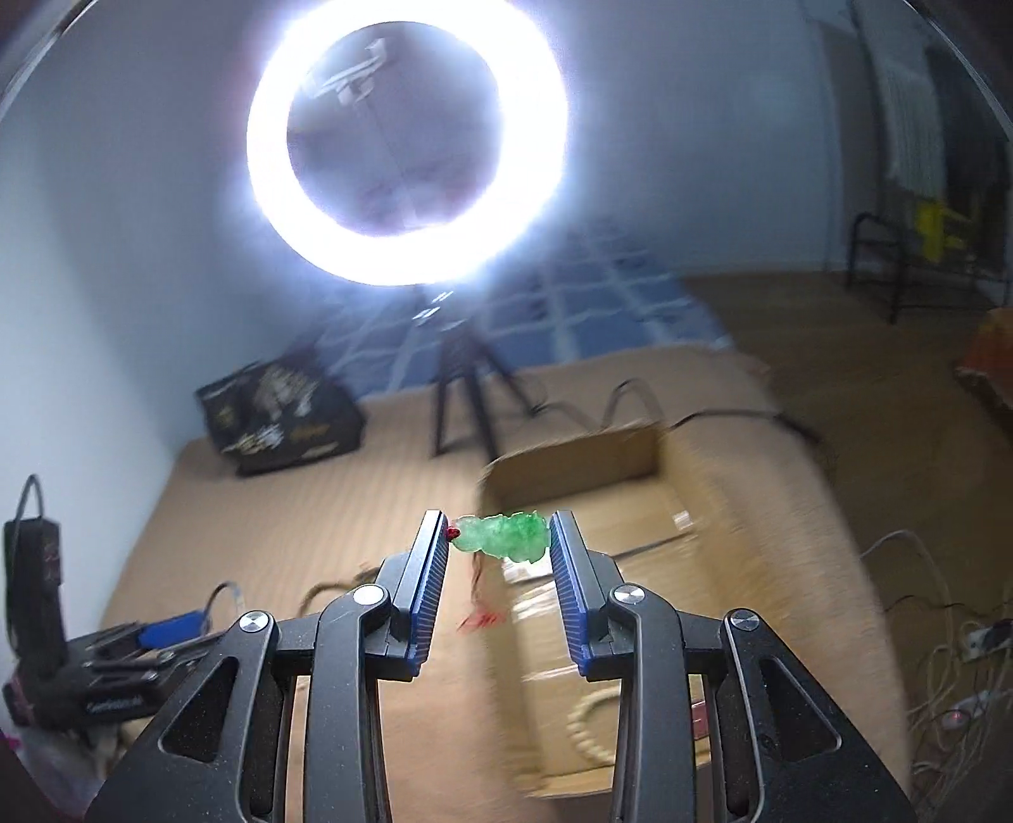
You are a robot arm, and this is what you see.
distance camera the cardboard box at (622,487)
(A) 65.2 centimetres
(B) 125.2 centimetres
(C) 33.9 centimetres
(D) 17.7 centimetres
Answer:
(C)
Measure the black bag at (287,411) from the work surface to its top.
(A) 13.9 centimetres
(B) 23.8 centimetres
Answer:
(A)
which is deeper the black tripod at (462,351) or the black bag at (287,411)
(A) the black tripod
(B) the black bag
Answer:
(B)
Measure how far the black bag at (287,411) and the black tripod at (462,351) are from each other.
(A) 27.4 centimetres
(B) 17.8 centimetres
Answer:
(A)
